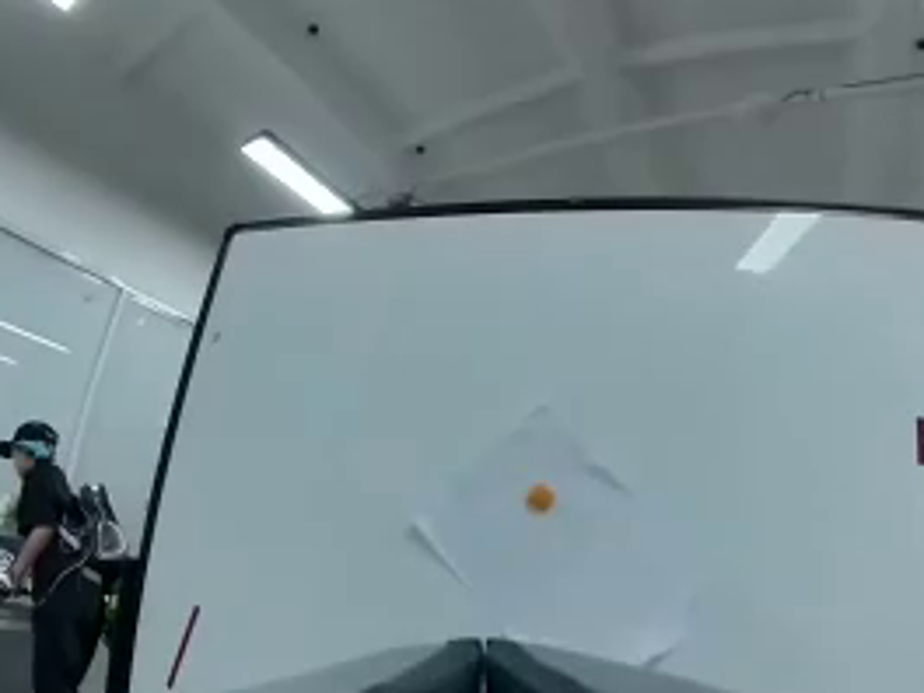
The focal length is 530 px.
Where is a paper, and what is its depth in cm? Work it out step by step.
Location: (554, 547)
Edges: (464, 471), (657, 658)
Size in pixels = √((657 - 464)² + (658 - 471)²) = 269 px
Real size ≈ 31.6 cm
Distance from the camera = focal length · real size / size in pixels = 530 · 31.6 / 269 = 62.3 cm
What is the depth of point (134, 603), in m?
0.703
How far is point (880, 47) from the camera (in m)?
2.220
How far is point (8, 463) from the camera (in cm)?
233.7
